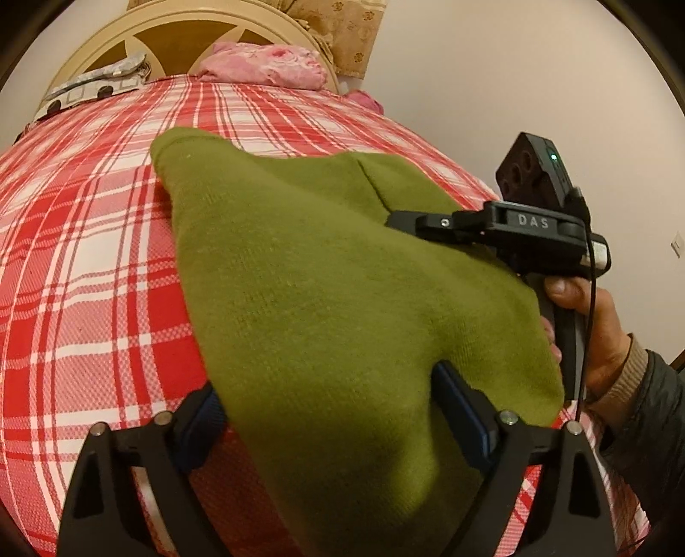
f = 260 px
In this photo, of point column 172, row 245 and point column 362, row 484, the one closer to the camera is point column 362, row 484.
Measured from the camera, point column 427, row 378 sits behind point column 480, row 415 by 3.2 centimeters.
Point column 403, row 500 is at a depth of 7.6 centimeters.
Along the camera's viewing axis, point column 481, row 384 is 11.4 centimeters out.
